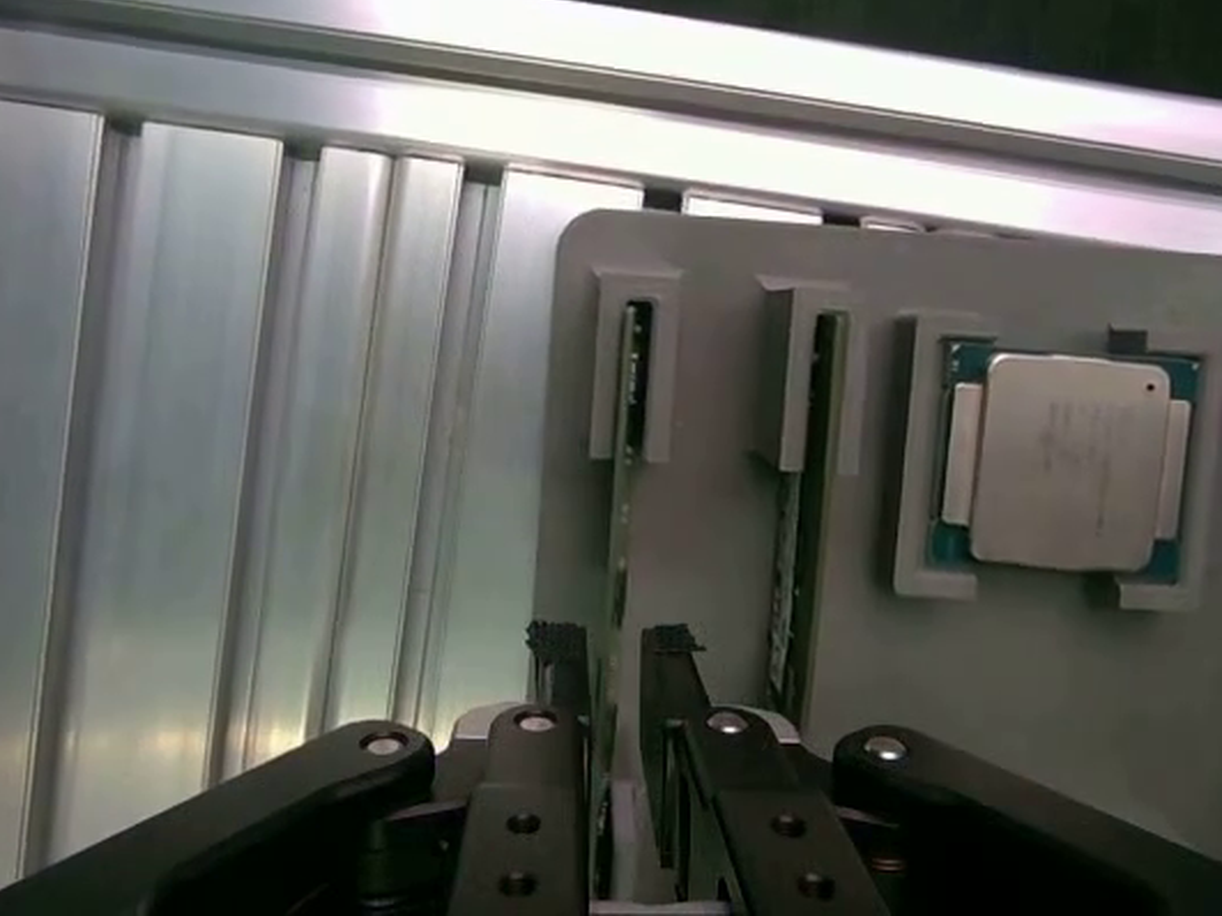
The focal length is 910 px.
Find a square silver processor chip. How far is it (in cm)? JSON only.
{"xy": [1071, 454], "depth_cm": 18.1}
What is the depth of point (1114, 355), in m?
0.192
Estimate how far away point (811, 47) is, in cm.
19.8
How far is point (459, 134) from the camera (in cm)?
19.6
